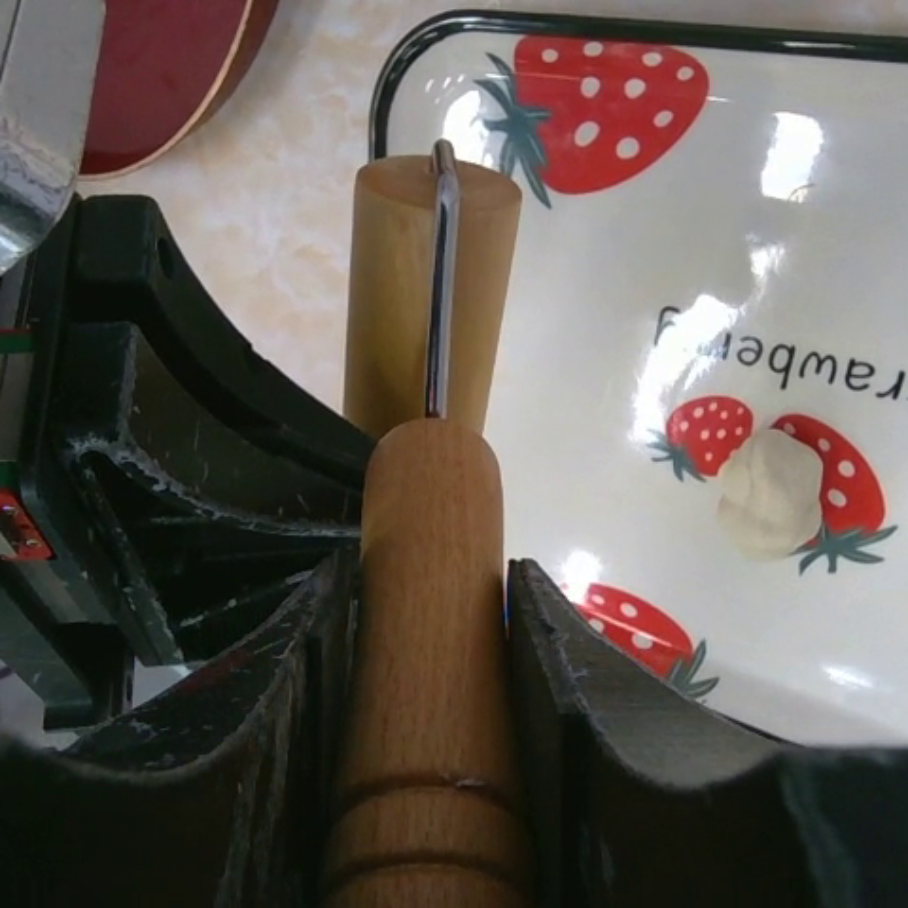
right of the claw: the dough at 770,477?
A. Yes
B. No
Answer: A. Yes
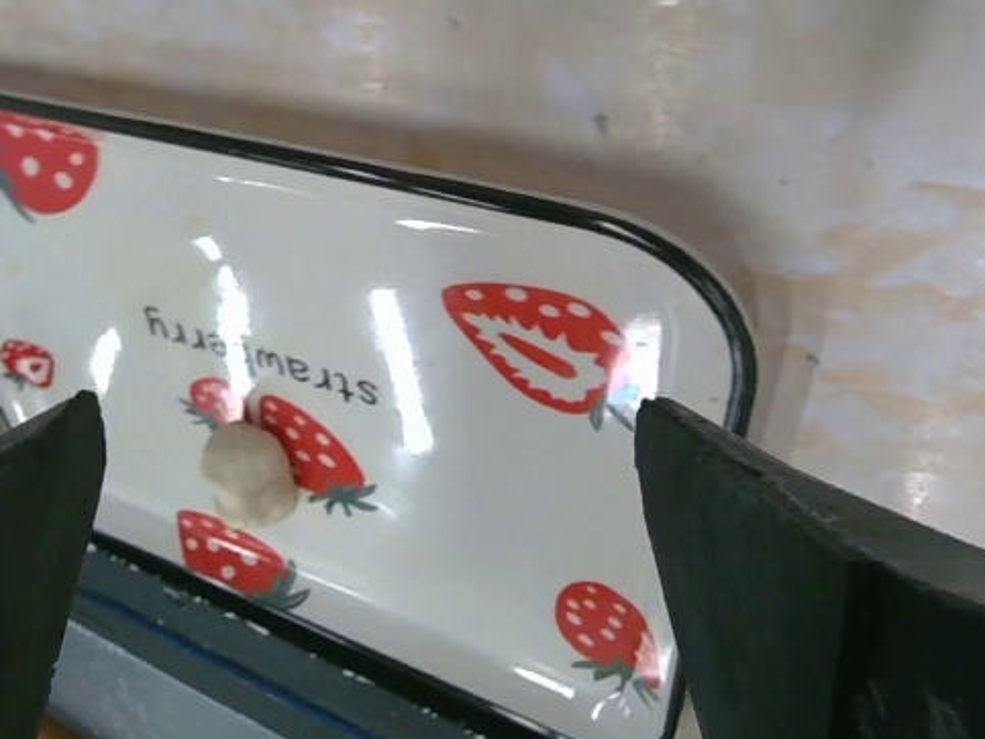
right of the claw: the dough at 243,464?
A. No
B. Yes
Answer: A. No
